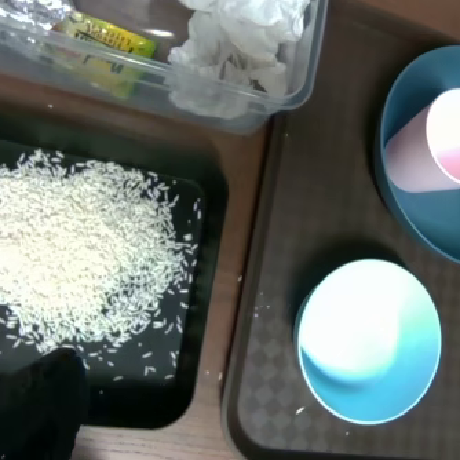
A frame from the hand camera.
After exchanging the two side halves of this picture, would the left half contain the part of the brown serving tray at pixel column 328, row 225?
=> yes
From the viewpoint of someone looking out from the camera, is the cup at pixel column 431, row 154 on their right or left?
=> right
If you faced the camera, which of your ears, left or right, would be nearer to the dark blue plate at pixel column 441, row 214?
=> left
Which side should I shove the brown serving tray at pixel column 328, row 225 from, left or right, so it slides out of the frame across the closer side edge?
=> left
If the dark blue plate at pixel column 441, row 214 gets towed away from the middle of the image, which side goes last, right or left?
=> left
